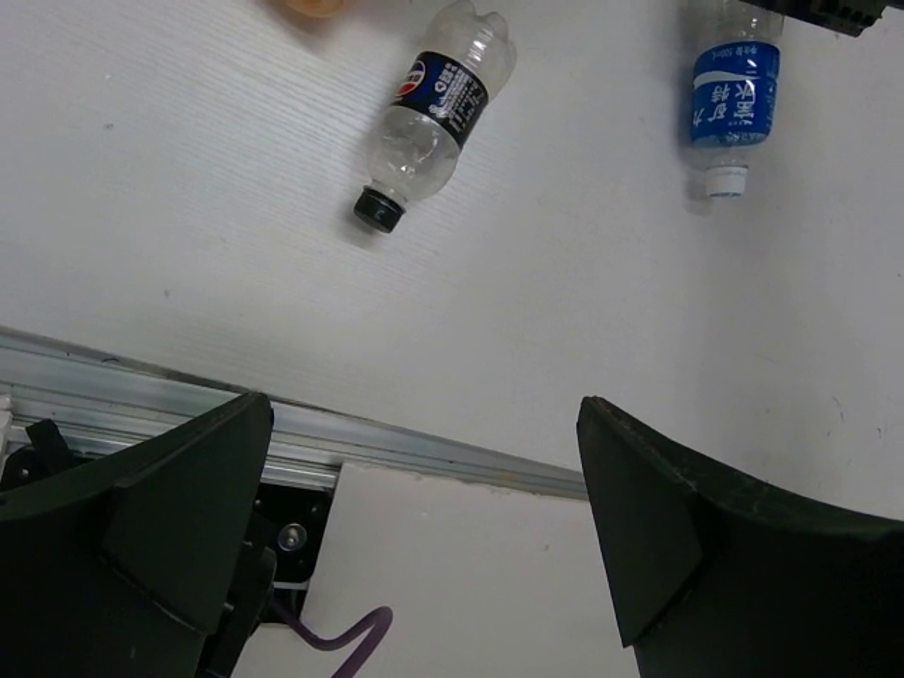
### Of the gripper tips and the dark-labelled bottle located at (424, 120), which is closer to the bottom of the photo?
the gripper tips

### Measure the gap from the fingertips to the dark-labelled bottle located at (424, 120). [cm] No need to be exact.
25

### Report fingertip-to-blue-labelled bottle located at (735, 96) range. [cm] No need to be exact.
43

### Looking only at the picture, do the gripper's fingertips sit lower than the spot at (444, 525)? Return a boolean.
false

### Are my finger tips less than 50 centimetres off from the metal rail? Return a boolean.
true

